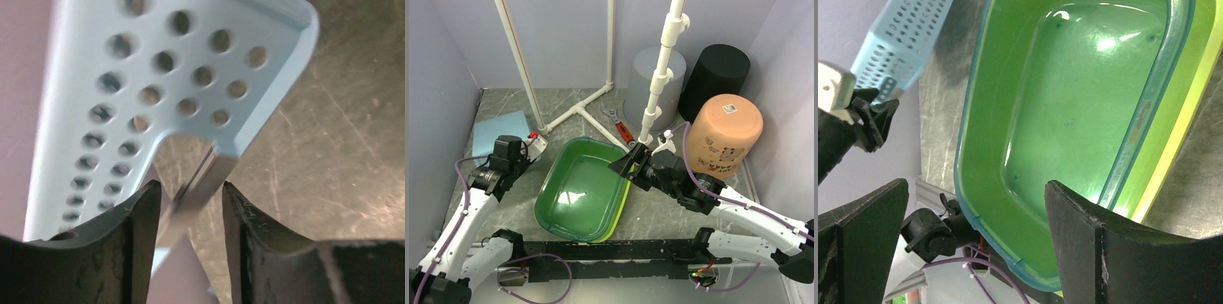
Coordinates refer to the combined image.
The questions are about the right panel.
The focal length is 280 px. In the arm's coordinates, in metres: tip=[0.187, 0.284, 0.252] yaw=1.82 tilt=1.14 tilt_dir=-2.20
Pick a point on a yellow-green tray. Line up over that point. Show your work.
Yellow-green tray: at (1210, 70)
Where the gripper would land: (1119, 162)
Gap right in the image ≈ 0.054 m
Gap up in the image ≈ 0.072 m
Image right, in the arm's axes = (cos(yaw), sin(yaw)) = (cos(1.82), sin(1.82)) = (-0.247, 0.969)
Image up, in the arm's axes = (-sin(yaw), cos(yaw)) = (-0.969, -0.247)
Move = gap right × image right + gap up × image up = 0.054 × (-0.247, 0.969) + 0.072 × (-0.969, -0.247) = (-0.083, 0.035) m
New position = tip + move = (0.187, 0.284) + (-0.083, 0.035) = (0.104, 0.319) m
Distance to move = √((-0.083)² + 0.035²) = 0.090 m
Lined up to begin with (within 0.02 m)? 0.090 ≥ 0.02, so no
